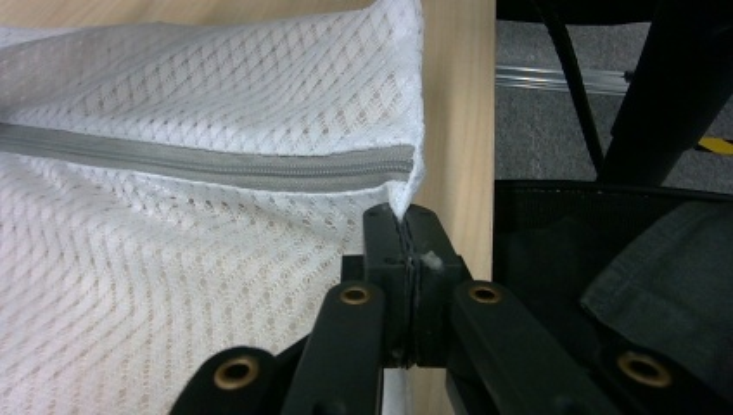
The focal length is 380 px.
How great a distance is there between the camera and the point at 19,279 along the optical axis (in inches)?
5.39

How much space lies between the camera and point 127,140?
0.172 m

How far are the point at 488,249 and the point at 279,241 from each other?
2.88 inches

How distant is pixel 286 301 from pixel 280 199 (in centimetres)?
4.0

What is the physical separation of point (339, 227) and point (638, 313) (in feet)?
0.416

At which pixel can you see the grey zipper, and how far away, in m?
(199, 161), 0.158 m

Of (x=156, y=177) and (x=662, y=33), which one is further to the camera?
(x=662, y=33)

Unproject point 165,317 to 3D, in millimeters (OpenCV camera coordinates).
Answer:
(-63, 34, 116)

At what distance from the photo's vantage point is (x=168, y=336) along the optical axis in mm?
111

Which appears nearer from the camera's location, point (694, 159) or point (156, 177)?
point (156, 177)

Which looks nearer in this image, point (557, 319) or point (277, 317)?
point (277, 317)

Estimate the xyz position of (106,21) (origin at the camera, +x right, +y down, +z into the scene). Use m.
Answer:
(-0.154, -0.110, 0.221)

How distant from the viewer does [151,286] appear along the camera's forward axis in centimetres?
12.5

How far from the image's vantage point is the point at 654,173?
0.308 m

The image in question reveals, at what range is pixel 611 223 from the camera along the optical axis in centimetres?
26.1

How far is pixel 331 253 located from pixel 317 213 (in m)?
0.017

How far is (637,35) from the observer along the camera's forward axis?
101.2 centimetres

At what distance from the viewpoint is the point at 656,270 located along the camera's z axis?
158mm
